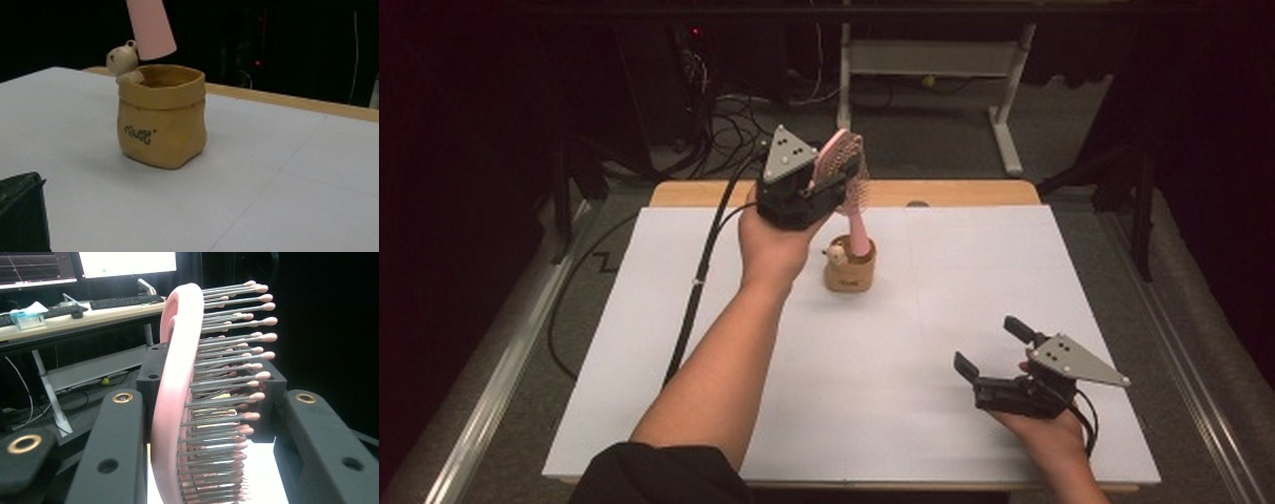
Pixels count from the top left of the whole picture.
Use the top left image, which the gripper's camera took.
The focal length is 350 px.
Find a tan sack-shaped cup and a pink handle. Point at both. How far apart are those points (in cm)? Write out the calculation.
Tan sack-shaped cup: pixel (163, 119), depth ~ 29.3 cm
Pink handle: pixel (148, 18), depth ~ 25.9 cm
Difference in the image plane ~ 7.0 cm
Depth difference = 29.3 - 25.9 = 3.4 cm
Total distance = sqrt(difference in the image plane**2 + depth difference**2) = sqrt(7.0**2 + 3.4**2) = 7.8 cm
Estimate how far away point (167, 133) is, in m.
0.300
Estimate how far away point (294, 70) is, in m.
1.764
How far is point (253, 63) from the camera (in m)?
2.035
